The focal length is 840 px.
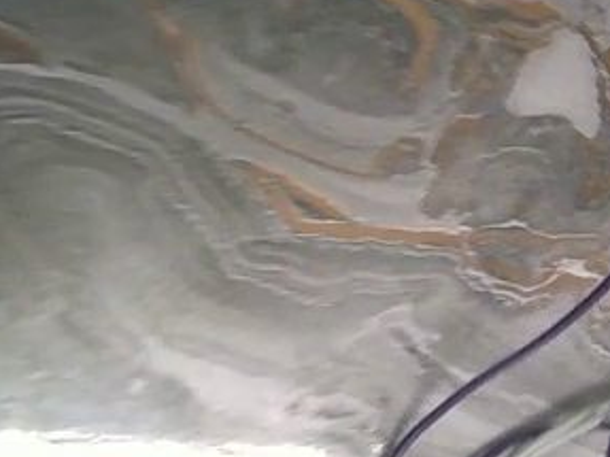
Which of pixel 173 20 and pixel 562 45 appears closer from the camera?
pixel 173 20

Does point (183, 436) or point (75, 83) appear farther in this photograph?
point (183, 436)

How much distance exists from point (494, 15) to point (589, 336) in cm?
6.9

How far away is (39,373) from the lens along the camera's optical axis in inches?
5.20

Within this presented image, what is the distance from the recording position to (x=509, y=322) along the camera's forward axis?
0.517 feet

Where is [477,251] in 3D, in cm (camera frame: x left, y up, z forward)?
(-3.2, -0.4, 15.1)

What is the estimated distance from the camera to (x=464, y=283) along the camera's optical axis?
0.499ft

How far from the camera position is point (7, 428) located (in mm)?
133

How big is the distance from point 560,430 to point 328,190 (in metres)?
0.08

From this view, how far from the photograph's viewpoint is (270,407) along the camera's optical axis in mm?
146

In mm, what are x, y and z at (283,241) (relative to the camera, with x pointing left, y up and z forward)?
(3, -2, 138)

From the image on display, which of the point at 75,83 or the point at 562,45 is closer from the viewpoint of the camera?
the point at 75,83

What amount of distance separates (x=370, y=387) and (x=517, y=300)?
0.03m

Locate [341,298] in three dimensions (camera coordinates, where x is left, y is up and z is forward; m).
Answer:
(-0.007, -0.012, 0.145)

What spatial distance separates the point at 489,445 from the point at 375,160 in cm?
6.5

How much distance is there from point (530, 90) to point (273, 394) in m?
0.07

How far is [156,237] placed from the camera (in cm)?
13.2

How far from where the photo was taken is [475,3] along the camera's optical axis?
0.14 m

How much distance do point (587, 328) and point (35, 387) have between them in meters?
0.10

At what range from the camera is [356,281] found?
0.475 feet

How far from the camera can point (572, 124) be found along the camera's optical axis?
0.15 meters
